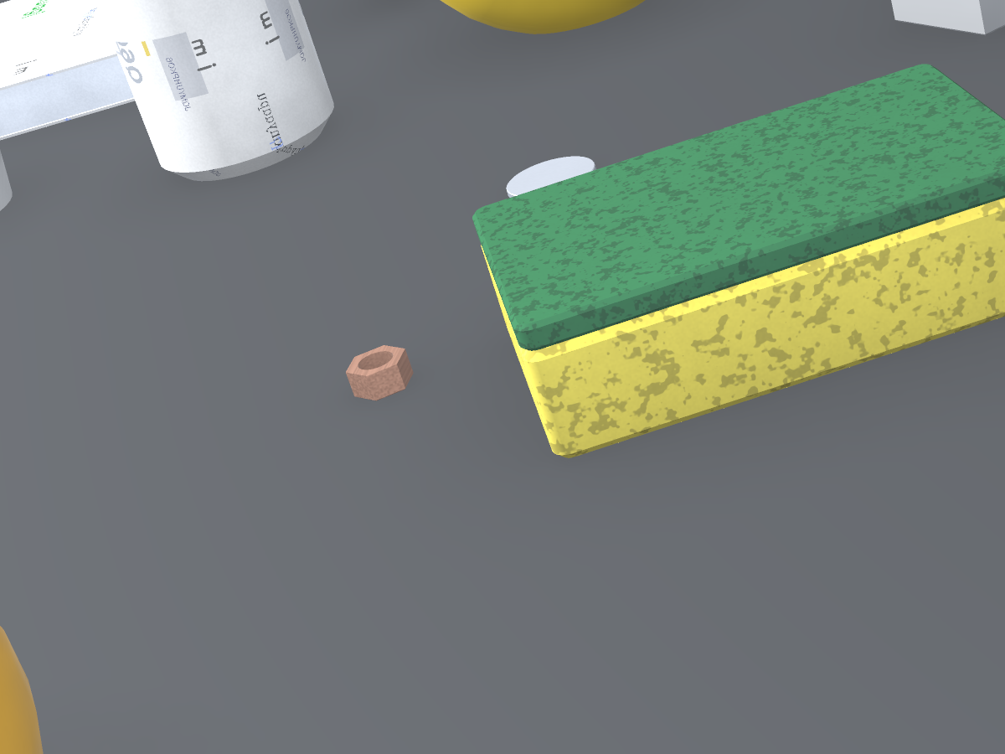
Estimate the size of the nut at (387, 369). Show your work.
Actual size: about 1.5 cm
Opposite edges: (350, 384), (409, 361)
Size in the image = sqrt((409 - 350)^2 + (384 - 361)^2) = 63 px
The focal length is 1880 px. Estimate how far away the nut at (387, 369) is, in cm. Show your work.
Distance from the camera = focal length * actual size / size in the image = 1880 * 1.5 / 63 = 44.8 cm
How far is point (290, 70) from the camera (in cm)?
60.0
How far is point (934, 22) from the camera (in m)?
0.543
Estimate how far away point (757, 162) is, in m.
0.407
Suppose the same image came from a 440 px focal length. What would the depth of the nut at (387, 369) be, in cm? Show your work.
Distance from the camera = focal length * actual size / size in the image = 440 * 1.5 / 63 = 10.5 cm
